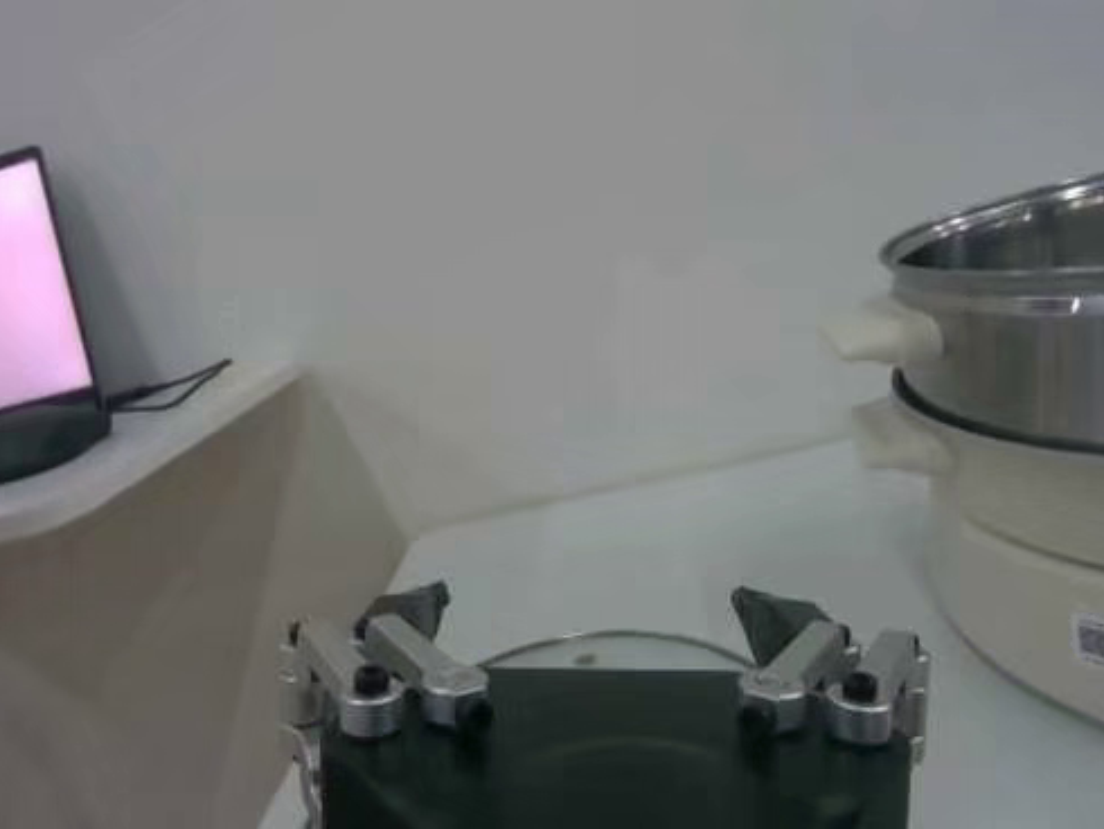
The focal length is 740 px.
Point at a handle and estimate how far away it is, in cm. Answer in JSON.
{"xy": [886, 334], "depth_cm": 35.1}
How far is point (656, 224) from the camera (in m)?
0.671
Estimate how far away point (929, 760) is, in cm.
35.9
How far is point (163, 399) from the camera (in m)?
0.660
